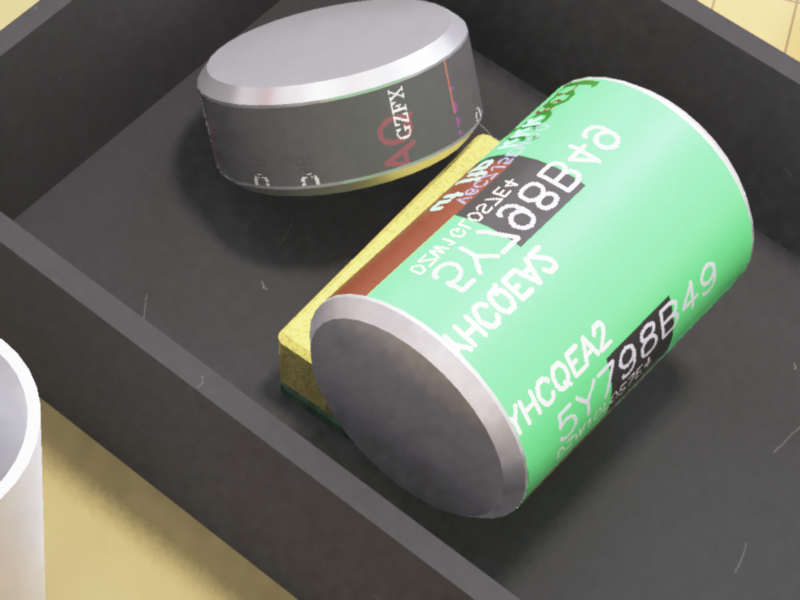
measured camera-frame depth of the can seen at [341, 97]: 64 cm
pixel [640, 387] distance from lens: 67 cm
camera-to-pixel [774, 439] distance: 66 cm
